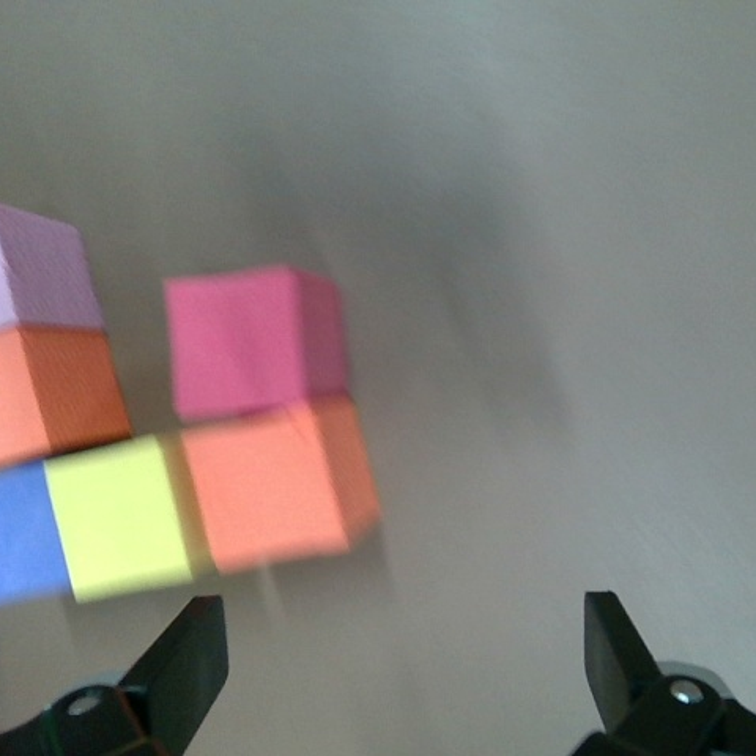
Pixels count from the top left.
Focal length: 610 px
To bring the tool in line with the orange cube located at column 27, row 392, nudge it left.
The left/right displacement of the red-pink block relative to the tool tip is 7.0 centimeters left.
In this image, the depth of the orange cube located at column 27, row 392 is roughly 28.1 centimeters.
In the camera picture, the vertical way to aim at the orange cube located at column 27, row 392 is up.
